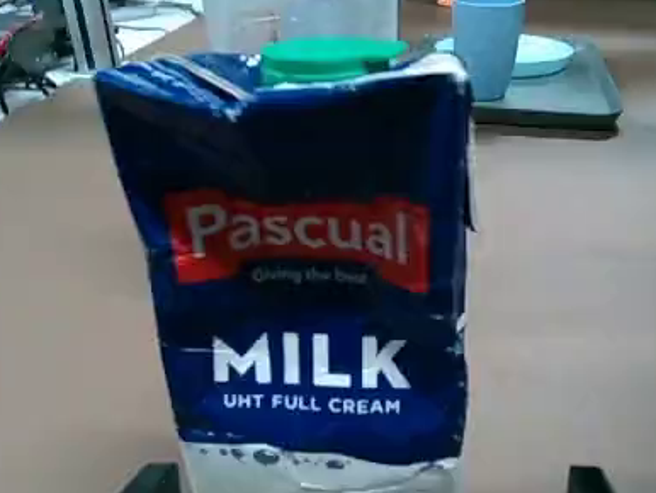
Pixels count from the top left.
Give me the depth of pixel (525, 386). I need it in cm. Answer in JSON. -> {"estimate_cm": 33.2}
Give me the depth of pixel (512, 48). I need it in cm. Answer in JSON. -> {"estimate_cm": 69.8}
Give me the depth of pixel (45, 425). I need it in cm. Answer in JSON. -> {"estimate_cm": 33.3}
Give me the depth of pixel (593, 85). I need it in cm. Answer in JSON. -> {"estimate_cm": 75.9}
